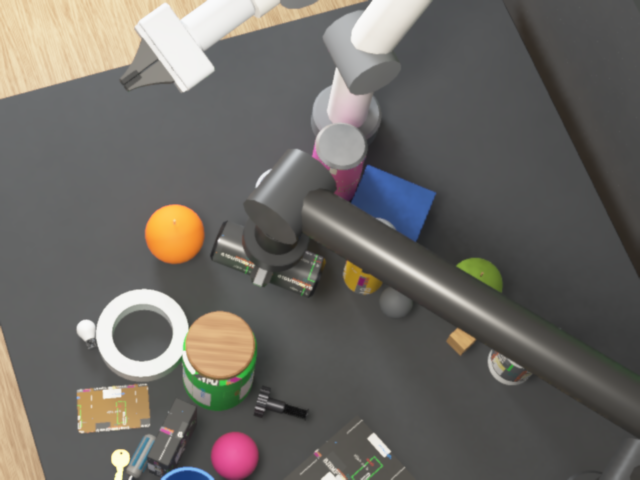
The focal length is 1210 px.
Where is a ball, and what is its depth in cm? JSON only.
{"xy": [234, 456], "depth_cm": 141.7}
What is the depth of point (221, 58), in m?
1.684
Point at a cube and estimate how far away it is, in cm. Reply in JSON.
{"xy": [460, 341], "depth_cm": 153.0}
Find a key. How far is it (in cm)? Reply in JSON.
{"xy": [120, 462], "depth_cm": 145.4}
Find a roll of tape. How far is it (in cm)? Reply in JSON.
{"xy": [127, 307], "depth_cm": 150.7}
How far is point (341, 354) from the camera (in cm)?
153.6
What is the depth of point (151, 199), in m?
1.592
